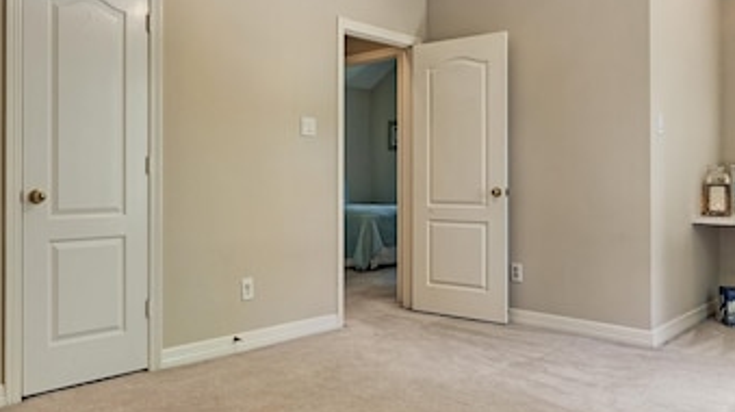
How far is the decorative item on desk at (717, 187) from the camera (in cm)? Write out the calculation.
Edges: (717, 164), (715, 216)
Actual span ≈ 37.1 cm
Apparent span = √((717 - 715)² + (216 - 164)²) = 52 px
Focal length ≈ 670 px
Depth = focal length · actual span / apparent span = 670 · 37.1 / 52 = 478.0 cm
